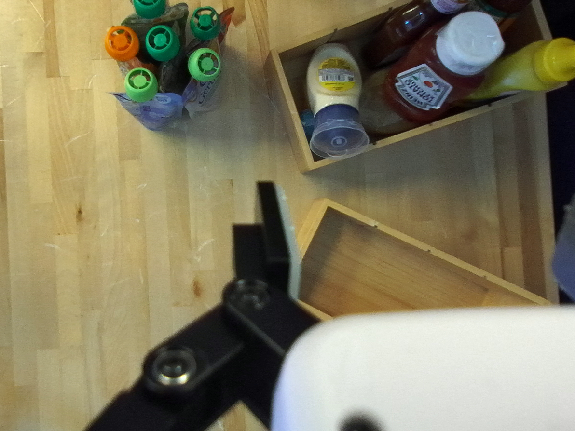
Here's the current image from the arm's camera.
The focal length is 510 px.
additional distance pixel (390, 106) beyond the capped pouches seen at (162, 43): 14 cm.
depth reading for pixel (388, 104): 61 cm.
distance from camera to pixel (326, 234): 65 cm.
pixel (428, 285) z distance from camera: 67 cm.
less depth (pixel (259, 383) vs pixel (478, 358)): Pixel (478, 358).
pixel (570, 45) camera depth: 49 cm.
